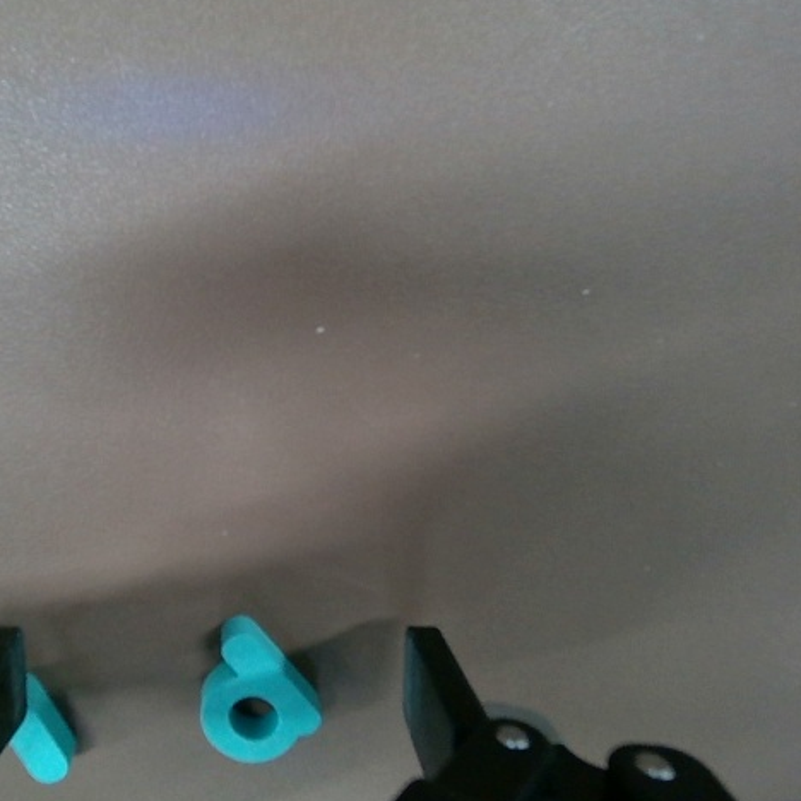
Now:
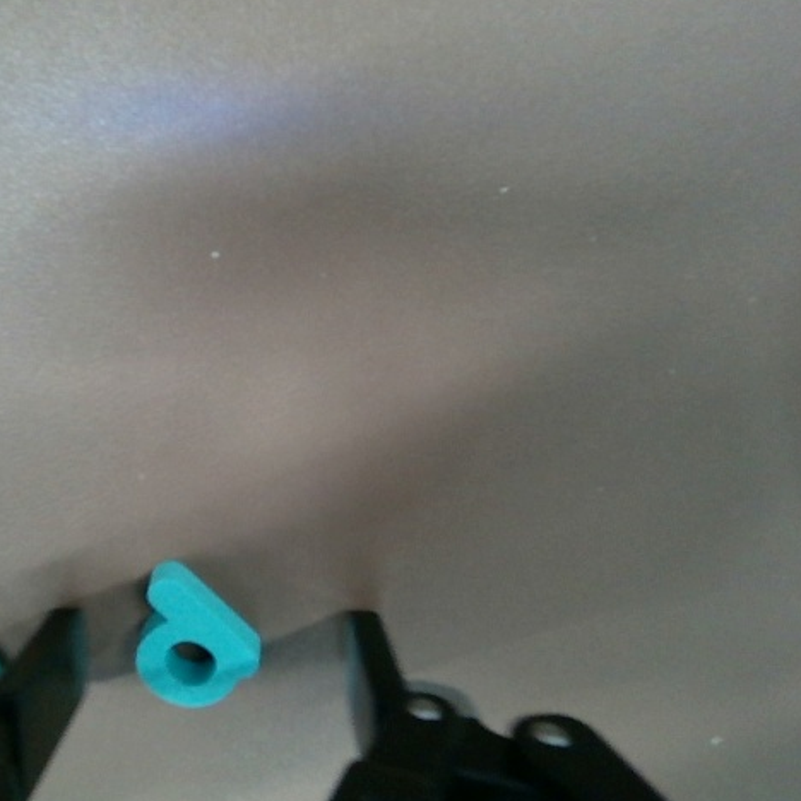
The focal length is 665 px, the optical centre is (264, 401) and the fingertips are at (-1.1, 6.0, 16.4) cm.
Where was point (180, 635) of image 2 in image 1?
[247, 690]
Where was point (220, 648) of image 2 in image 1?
[283, 703]
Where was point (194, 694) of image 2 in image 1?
[257, 748]
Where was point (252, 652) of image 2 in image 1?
[313, 710]
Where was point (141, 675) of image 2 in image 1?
[205, 731]
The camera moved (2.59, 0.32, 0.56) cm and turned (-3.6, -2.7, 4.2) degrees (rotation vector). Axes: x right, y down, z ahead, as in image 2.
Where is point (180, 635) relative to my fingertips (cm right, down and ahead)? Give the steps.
Same point in image 1: (247, 690)
Lens distortion: small
Corrected for the turn = (247, 690) rotated by (3.6, 2.7, -4.2) degrees = (298, 641)
Shift in x = 298 - 180 = 118 px
Pixels from centre = 298 - 264 = 34 px
Depth = (focal length × move right - pixels from centre × move ahead) / shift = (665 × 2.59 - 34 × 0.56) / 118 = (1722.35 - 19.04) / 118 = 1703.31 / 118 = 14.4 cm
Right of the camera = (x - centre x) × depth / focal length = (180 - 264) × 14.4 / 665 = -1.8 cm
Down from the camera = (y - centre y) × depth / focal length = (635 - 401) × 14.4 / 665 = 5.1 cm
Offset = (right, down, depth) - fingertips = (-1.8, 5.1, 14.4) - (-1.1, 6.0, 16.4) = (-0.7, -0.9, -2.0) cm
Between the fingers? maybe
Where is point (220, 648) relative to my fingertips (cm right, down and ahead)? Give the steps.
Same point in image 1: (283, 703)
Lens distortion: small
Corrected for the turn = (283, 703) rotated by (3.6, 2.7, -4.2) degrees = (334, 652)
Shift in x = 334 - 220 = 114 px
Pixels from centre = 334 - 264 = 70 px
Depth = (focal length × move right - pixels from centre × move ahead) / shift = (665 × 2.59 - 70 × 0.56) / 114 = (1722.35 - 39.2) / 114 = 1683.15 / 114 = 14.8 cm
Right of the camera = (x - centre x) × depth / focal length = (220 - 264) × 14.8 / 665 = -1.0 cm
Down from the camera = (y - centre y) × depth / focal length = (648 - 401) × 14.8 / 665 = 5.5 cm
Offset = (right, down, depth) - fingertips = (-1.0, 5.5, 14.8) - (-1.1, 6.0, 16.4) = (0.1, -0.5, -1.6) cm
Between the fingers? yes
